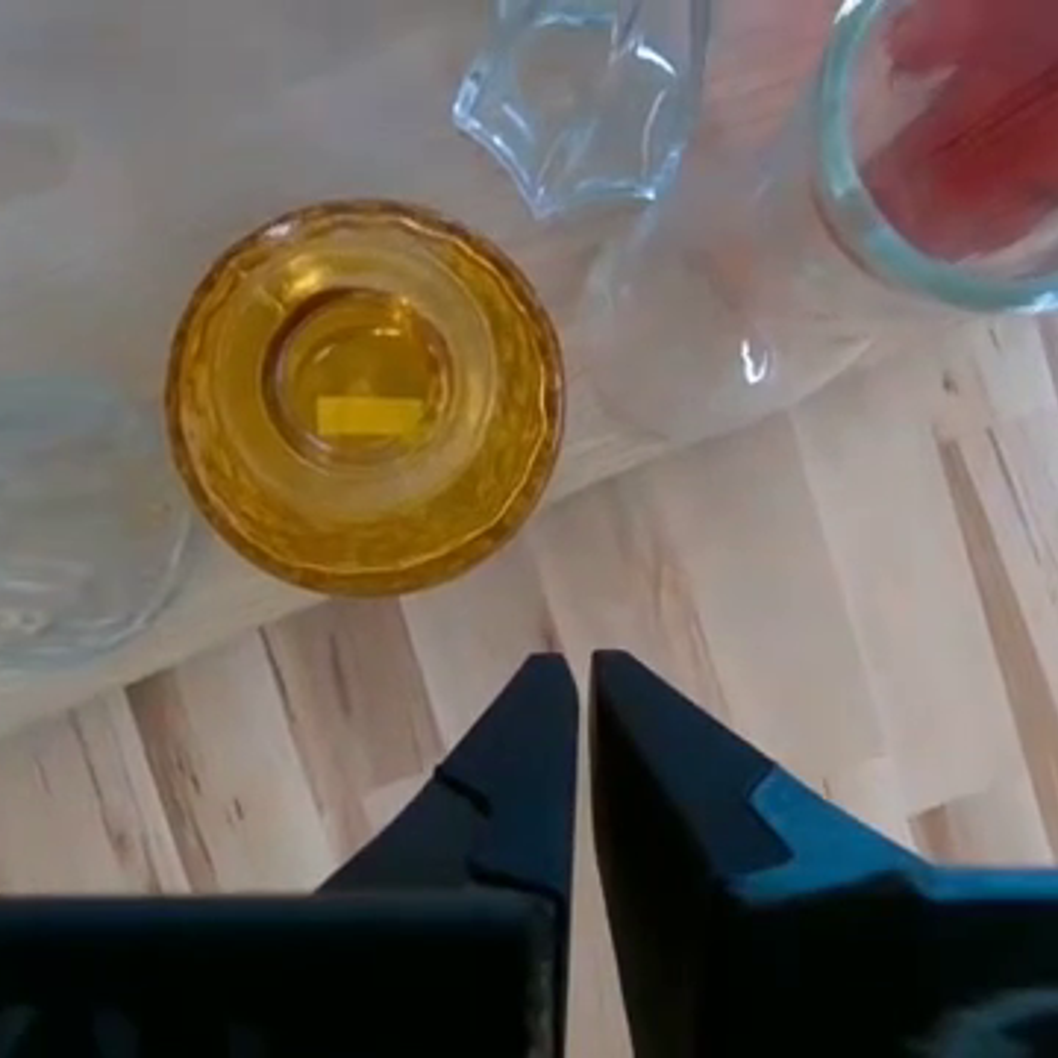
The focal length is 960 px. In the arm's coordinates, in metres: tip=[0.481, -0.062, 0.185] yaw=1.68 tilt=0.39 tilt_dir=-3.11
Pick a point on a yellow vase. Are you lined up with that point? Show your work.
Yellow vase: at (362, 401)
Spot straight below the gripper: (506, 603)
Gap right in the image ≈ -0.030 m
Gap up in the image ≈ 0.039 m
Image right, in the arm's axes = (cos(yaw), sin(yaw)) = (cos(1.68), sin(1.68)) = (-0.109, 0.994)
Image up, in the arm's axes = (-sin(yaw), cos(yaw)) = (-0.994, -0.109)
Move = gap right × image right + gap up × image up = -0.030 × (-0.109, 0.994) + 0.039 × (-0.994, -0.109) = (-0.035, -0.034) m
Target = tip + move = (0.481, -0.062) + (-0.035, -0.034) = (0.446, -0.096) m
Length of the move = √((-0.035)² + (-0.034)²) = 0.049 m
Lined up (within 0.02 m)? 0.049 ≥ 0.02, so no
